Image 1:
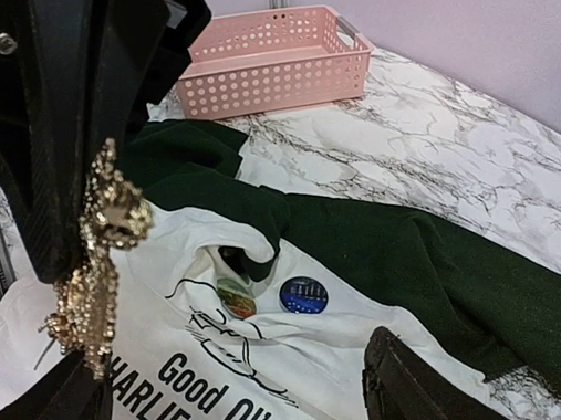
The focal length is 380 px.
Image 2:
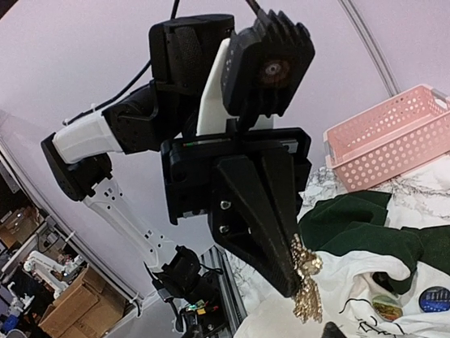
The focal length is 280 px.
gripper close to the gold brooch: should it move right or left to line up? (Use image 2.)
right
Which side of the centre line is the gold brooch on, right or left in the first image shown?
left
